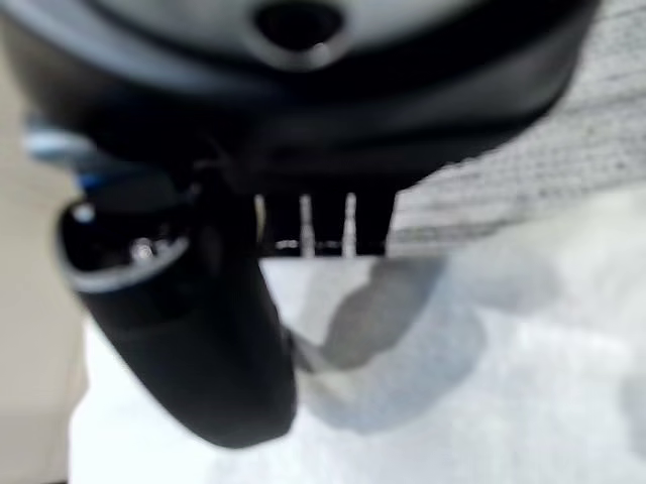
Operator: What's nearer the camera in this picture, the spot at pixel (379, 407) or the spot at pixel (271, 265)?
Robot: the spot at pixel (379, 407)
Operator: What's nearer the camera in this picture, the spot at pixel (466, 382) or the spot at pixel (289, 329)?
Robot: the spot at pixel (466, 382)
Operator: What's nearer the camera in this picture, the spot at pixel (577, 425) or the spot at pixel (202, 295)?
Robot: the spot at pixel (202, 295)
